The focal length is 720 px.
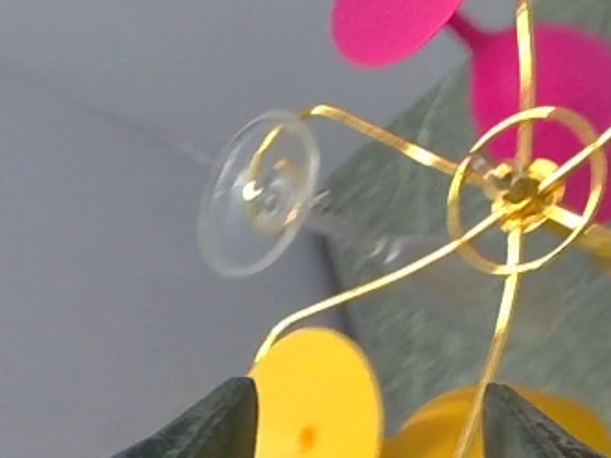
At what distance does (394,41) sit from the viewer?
10.69 inches

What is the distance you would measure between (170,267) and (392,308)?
0.21m

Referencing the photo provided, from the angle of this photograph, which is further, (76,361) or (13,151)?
(13,151)

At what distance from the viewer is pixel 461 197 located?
672mm

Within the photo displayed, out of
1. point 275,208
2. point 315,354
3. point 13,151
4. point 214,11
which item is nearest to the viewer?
point 315,354

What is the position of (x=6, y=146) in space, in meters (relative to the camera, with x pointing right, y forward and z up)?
(-0.225, 0.576, 0.061)

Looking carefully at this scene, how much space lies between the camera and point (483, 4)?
68.3 centimetres

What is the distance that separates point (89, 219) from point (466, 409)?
393 millimetres

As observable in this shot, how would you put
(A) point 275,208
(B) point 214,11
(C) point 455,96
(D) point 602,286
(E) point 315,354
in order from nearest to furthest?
1. (E) point 315,354
2. (A) point 275,208
3. (D) point 602,286
4. (B) point 214,11
5. (C) point 455,96

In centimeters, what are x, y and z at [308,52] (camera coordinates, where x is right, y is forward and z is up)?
(0.4, 68.8, 16.1)

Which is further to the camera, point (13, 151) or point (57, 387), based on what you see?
point (13, 151)

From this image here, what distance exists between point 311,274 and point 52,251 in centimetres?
30.3

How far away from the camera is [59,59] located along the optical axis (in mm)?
640

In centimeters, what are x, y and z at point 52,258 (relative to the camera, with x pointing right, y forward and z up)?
(-18.1, 53.7, -2.2)

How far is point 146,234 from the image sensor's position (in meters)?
0.63

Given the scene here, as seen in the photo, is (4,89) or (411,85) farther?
(411,85)

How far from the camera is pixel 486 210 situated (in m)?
0.64

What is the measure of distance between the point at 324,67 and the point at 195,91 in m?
0.12

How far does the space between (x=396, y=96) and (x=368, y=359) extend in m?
0.27

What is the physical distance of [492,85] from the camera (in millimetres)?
319

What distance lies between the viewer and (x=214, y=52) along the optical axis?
0.67 metres

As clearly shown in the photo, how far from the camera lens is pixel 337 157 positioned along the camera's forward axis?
2.635ft

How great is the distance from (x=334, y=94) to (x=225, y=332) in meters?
0.27
